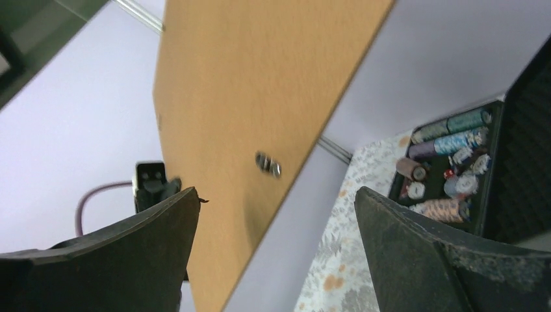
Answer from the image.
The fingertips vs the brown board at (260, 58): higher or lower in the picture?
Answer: lower
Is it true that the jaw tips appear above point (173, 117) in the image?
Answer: no
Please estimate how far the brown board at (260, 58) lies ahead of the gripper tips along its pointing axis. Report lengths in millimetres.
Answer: 62
